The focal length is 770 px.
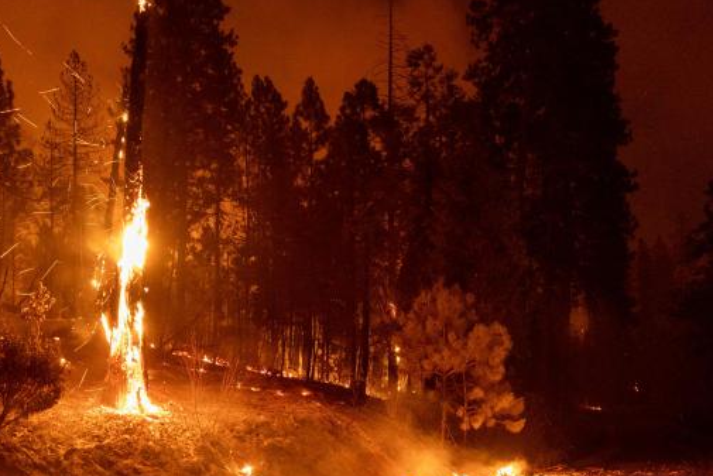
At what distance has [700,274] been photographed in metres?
50.4

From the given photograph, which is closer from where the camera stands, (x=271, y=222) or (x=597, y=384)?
(x=271, y=222)

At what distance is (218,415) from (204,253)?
3032 cm

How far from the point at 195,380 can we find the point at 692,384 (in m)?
46.8

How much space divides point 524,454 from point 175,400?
12.8 m

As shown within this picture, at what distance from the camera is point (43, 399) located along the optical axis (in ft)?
37.7

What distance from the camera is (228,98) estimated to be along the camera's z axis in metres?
35.6

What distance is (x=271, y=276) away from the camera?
4380 centimetres

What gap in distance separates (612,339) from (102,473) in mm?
61015

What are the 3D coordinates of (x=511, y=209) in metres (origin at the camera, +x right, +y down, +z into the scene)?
(5.59, -1.00, 27.74)

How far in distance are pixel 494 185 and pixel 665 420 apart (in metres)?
32.2

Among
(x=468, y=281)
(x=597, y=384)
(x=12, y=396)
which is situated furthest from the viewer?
(x=597, y=384)

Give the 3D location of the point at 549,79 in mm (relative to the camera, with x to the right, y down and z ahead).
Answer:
(8251, -6718, 33236)

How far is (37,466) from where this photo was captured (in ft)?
34.9

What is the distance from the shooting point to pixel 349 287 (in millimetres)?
35831

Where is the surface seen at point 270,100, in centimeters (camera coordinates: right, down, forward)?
(-519, -822, 4682)

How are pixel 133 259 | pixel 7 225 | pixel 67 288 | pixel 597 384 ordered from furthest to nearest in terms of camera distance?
pixel 597 384
pixel 7 225
pixel 67 288
pixel 133 259

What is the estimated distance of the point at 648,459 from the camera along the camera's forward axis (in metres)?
27.0

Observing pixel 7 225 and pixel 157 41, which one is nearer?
pixel 157 41

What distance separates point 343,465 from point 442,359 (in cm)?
535

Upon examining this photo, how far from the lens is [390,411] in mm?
24625

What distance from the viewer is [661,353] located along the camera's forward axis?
249 feet

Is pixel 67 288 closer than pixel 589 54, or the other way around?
pixel 589 54
